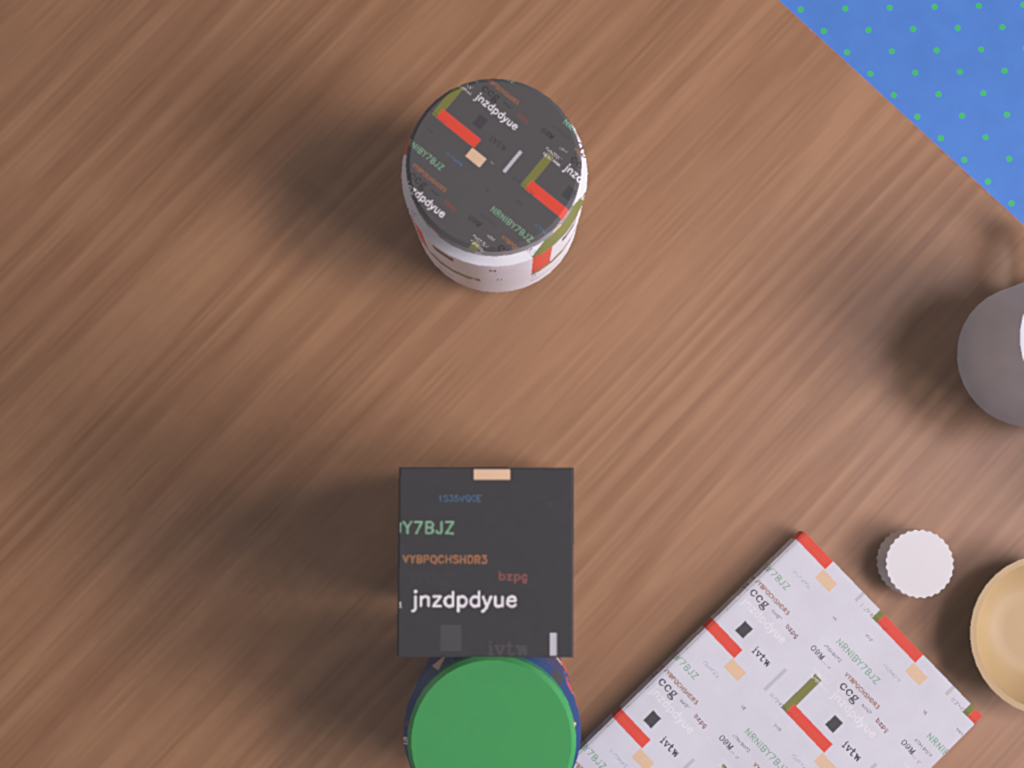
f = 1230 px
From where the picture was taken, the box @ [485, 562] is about 450 mm away.
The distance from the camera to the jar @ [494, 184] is 552 mm.
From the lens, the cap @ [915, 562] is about 630 mm away.
